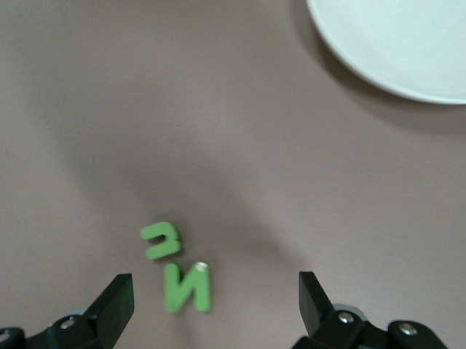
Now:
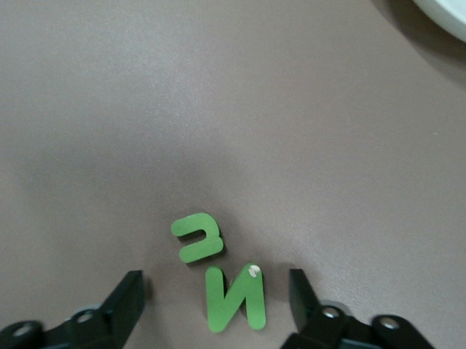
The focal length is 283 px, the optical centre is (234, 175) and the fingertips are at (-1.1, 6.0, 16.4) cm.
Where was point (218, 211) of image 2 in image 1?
[178, 220]
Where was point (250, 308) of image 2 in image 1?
[198, 295]
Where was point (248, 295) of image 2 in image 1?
[197, 285]
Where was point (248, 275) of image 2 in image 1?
[197, 270]
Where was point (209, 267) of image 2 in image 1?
[168, 262]
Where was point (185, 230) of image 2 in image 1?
[150, 235]
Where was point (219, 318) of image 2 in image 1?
[174, 302]
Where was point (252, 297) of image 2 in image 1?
[200, 286]
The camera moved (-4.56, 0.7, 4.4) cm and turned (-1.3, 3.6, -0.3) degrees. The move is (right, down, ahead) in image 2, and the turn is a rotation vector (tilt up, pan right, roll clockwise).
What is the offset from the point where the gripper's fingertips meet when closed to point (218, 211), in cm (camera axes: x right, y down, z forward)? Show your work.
Match in image 1: (178, 220)
Lens distortion: small
Without the rotation = (178, 220) rotated by (1.3, -3.6, 0.3) degrees = (159, 214)
Parallax in x = 159 - 218 = -59 px
Pixels from centre = 159 - 234 = -75 px
Depth = (focal length × move right - pixels from centre × move ahead) / parallax = (283 × (-4.56) - (-75) × 4.4) / (-59) = (-1290.48 - (-330)) / (-59) = -960.48 / (-59) = 16.3 cm
Right of the camera = (x - centre x) × depth / focal length = (218 - 234) × 16.3 / 283 = -0.9 cm
Down from the camera = (y - centre y) × depth / focal length = (211 - 175) × 16.3 / 283 = 2.1 cm
Offset = (right, down, depth) - fingertips = (-0.9, 2.1, 16.3) - (-1.1, 6.0, 16.4) = (0.2, -3.9, -0.1) cm
Between the fingers? no
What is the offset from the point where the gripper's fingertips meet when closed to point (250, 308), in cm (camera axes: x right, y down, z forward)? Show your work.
Match in image 1: (198, 295)
Lens distortion: small
Without the rotation = (198, 295) rotated by (1.3, -3.6, 0.3) degrees = (180, 288)
Parallax in x = 180 - 250 = -70 px
Pixels from centre = 180 - 234 = -54 px
Depth = (focal length × move right - pixels from centre × move ahead) / parallax = (283 × (-4.56) - (-54) × 4.4) / (-70) = (-1290.48 - (-237.6)) / (-70) = -1052.88 / (-70) = 15.0 cm
Right of the camera = (x - centre x) × depth / focal length = (250 - 234) × 15.0 / 283 = 0.8 cm
Down from the camera = (y - centre y) × depth / focal length = (308 - 175) × 15.0 / 283 = 7.0 cm
Offset = (right, down, depth) - fingertips = (0.8, 7.0, 15.0) - (-1.1, 6.0, 16.4) = (1.9, 1.0, -1.4) cm
Between the fingers? maybe
